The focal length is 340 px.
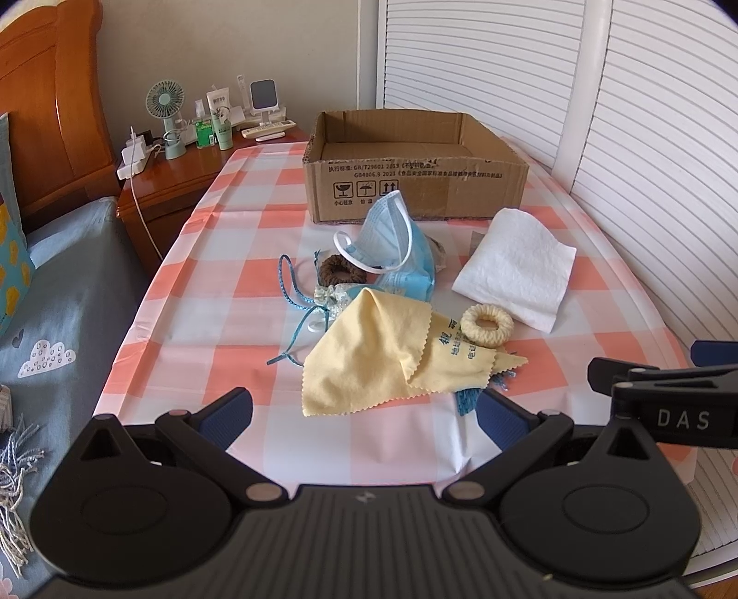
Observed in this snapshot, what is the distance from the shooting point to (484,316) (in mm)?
276

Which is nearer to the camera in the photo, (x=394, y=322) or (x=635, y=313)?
(x=394, y=322)

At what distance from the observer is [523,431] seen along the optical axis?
0.093 metres

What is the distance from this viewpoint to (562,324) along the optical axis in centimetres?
27.5

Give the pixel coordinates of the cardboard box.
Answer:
[415,189]

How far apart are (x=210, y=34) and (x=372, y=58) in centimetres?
53.5

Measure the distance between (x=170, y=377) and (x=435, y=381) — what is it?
0.679 ft

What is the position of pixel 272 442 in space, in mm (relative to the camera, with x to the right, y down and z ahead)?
(-60, 87, 208)

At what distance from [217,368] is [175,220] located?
55.3cm

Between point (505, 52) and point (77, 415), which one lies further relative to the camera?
point (505, 52)

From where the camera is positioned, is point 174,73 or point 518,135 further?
point 174,73

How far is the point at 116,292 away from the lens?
51.6 cm

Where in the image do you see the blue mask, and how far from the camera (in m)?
[397, 249], 0.249 m

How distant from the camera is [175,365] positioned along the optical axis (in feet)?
0.825

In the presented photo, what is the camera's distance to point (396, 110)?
0.500 metres

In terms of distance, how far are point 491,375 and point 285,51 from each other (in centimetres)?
107.9

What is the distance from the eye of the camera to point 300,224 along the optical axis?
385mm

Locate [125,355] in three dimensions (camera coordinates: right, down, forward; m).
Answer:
(-0.217, 0.041, 0.256)

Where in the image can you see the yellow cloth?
(369, 350)

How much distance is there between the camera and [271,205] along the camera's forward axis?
16.33 inches
